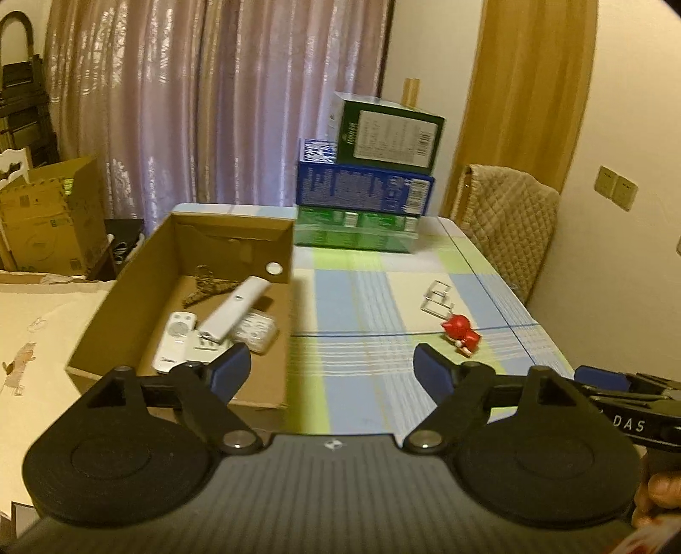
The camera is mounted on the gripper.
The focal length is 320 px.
Need the closer of the point at (396, 89) and the point at (178, 289) to the camera.
(1) the point at (396, 89)
(2) the point at (178, 289)
(2)
depth of the point at (527, 83)
(1) 450 mm
(2) 696 mm
(2)
How far does the camera sit from the point at (452, 292)?
(1) 619 mm
(2) 888 mm
(3) 432 mm
(4) 1272 mm
(1)
I'd like to know how much farther the point at (199, 14) is than the point at (547, 210) from where the camera is.
(1) 519 mm
(2) 72 mm
(3) 269 mm
(4) 139 mm
(4)
depth of the point at (176, 348)
(1) 390 mm
(2) 183 mm
(1)
